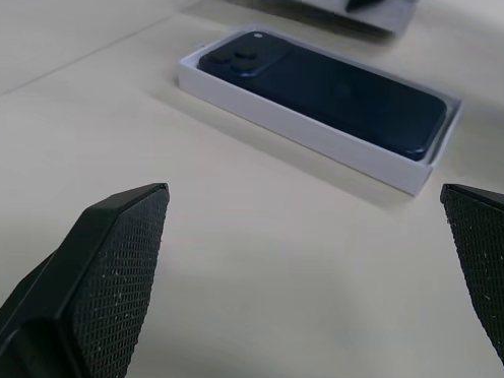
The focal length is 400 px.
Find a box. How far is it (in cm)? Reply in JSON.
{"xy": [407, 175], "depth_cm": 22.0}
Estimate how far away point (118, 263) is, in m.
0.071
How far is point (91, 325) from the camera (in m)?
0.062
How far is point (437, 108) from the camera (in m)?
0.253
